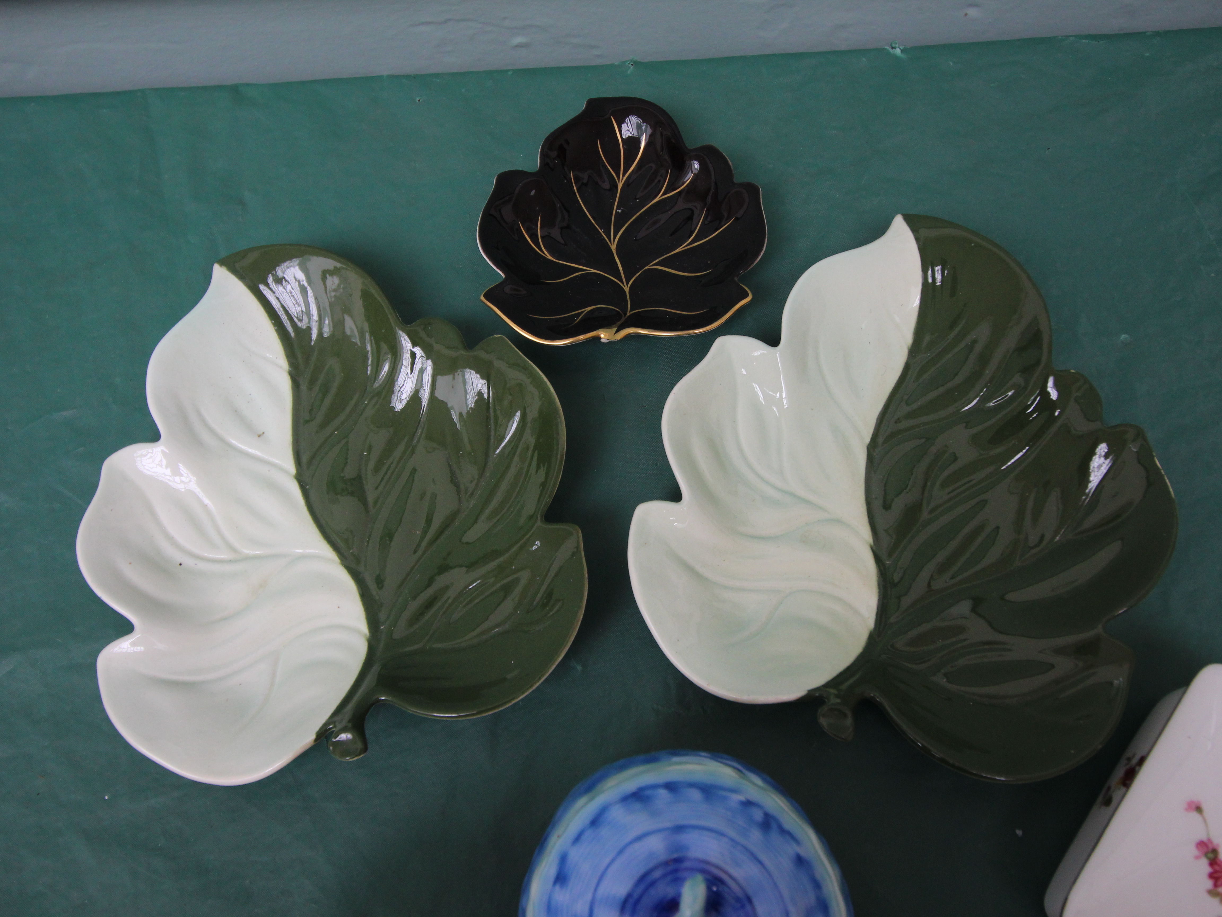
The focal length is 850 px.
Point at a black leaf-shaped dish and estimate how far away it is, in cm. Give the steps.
Location: (621, 230)
Edge pixels: (481, 250), (763, 210)
Apparent size = sqrt((763 - 481)^2 + (250 - 210)^2) = 285 px
Physical size: about 12.7 cm
Distance from the camera = focal length * physical size / apparent size = 850 * 12.7 / 285 = 37.9 cm
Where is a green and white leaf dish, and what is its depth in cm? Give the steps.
Location: (907, 510)
Edge pixels: (750, 339), (1102, 740)
Apparent size = sqrt((1102 - 750)^2 + (740 - 339)^2) = 534 px
Physical size: about 21.3 cm
Distance from the camera = focal length * physical size / apparent size = 850 * 21.3 / 534 = 33.9 cm
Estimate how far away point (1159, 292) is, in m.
0.386
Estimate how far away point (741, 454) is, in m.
0.349
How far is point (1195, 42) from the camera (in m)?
0.410
